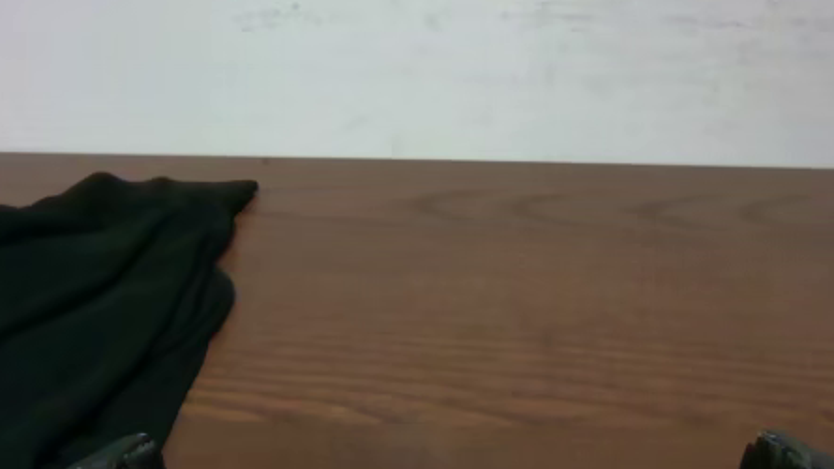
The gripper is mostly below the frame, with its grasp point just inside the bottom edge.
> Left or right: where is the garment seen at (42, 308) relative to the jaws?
left
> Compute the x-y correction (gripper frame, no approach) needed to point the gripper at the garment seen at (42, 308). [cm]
left by 23.8 / down by 11.0
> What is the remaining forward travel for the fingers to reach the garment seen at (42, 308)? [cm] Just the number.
22.5
